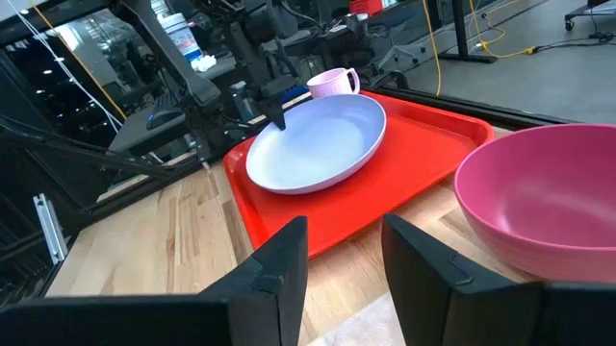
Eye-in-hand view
(1) If the left and right halves of the photo were swapped, would the magenta bowl at 535,178 end up in the left half?
Solution: yes
(2) Is the horizontal gap from the tray at 433,135 to the right edge bigger than half the image width?
Solution: no
(3) A crop window starts centred on the image; to move it farther from the tray at 433,135, should it slide left or right?
Solution: left
